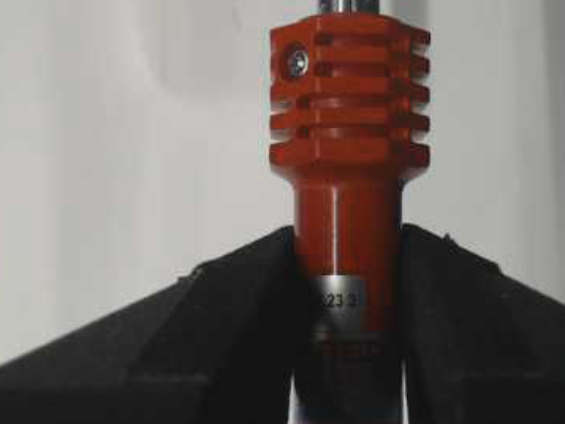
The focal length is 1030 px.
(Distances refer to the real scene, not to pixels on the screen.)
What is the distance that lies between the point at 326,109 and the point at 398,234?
0.071ft

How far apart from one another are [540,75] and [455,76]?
0.077 ft

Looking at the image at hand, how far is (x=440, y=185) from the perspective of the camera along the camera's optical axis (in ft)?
0.875

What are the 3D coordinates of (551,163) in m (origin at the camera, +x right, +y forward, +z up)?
(0.072, 0.270, 0.013)

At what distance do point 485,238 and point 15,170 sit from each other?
120 millimetres

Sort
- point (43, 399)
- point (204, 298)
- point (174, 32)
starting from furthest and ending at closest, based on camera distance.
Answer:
1. point (174, 32)
2. point (204, 298)
3. point (43, 399)

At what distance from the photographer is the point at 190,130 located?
25.8 cm

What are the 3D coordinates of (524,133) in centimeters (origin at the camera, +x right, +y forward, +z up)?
(6.4, 26.9, 2.1)

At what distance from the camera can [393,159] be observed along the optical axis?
145mm

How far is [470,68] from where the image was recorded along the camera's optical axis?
10.44 inches

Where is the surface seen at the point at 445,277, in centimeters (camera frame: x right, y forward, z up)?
(1.9, 11.7, -0.8)

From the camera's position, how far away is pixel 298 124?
0.487 ft

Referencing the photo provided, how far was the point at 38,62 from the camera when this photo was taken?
25.2 cm

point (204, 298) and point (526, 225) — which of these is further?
point (526, 225)

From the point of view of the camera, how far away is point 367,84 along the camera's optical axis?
0.145 meters

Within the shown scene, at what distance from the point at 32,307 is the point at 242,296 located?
157mm

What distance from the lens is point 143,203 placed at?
25.8 cm

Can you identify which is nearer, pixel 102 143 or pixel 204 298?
pixel 204 298

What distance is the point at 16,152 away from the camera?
253 millimetres

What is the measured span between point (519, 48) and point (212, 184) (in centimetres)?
8.8

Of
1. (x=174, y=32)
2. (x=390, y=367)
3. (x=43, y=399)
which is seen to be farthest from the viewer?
(x=174, y=32)
